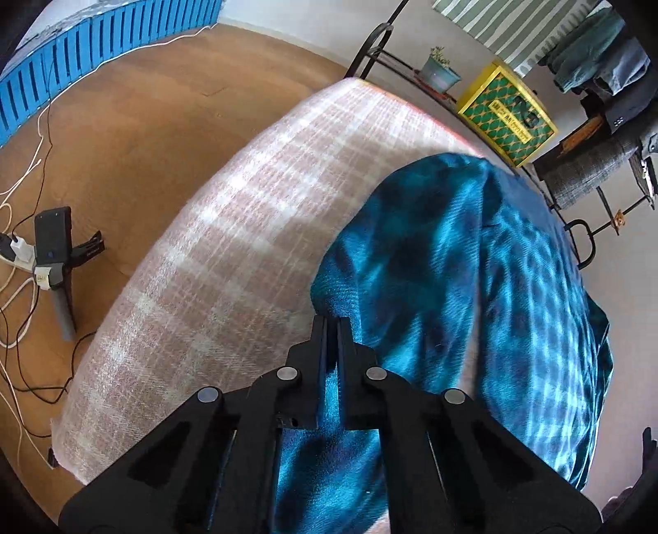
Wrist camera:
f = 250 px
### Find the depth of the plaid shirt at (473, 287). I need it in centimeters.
The plaid shirt at (473, 287) sits about 16.8 cm away.

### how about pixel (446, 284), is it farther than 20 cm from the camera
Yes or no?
no

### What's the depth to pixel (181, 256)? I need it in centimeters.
The depth is 12.8 cm.

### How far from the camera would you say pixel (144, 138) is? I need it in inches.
17.4 in or so.

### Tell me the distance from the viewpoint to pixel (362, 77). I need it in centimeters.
About 88.9 cm.

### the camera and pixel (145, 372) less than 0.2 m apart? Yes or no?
yes

